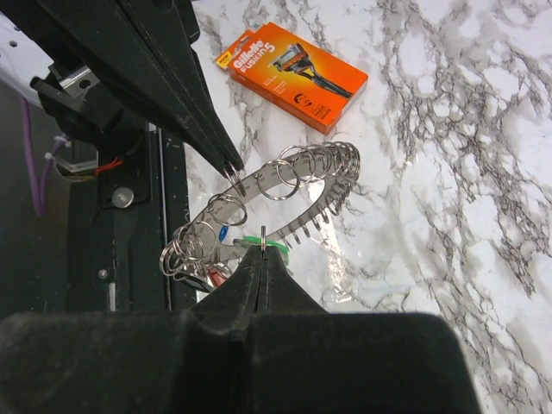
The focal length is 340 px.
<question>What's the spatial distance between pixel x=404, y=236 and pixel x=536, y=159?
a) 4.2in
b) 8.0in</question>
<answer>b) 8.0in</answer>
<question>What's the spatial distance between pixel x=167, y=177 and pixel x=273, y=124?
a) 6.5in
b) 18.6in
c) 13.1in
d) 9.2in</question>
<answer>a) 6.5in</answer>
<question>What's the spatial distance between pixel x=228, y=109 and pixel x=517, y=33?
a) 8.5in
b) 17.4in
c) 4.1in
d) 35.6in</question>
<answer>b) 17.4in</answer>
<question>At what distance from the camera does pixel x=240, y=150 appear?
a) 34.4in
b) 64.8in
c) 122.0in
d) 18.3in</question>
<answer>d) 18.3in</answer>
